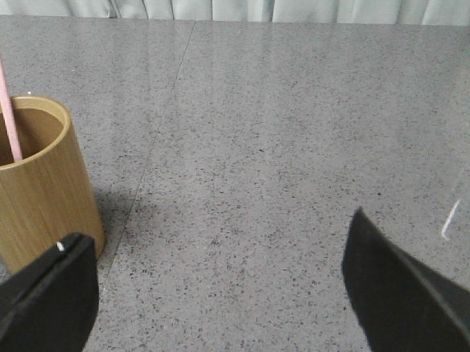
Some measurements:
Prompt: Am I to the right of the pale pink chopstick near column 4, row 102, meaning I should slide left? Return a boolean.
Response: True

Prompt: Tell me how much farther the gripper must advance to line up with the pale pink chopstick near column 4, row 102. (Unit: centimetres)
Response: 17.6

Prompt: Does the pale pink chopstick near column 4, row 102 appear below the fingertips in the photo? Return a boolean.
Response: False

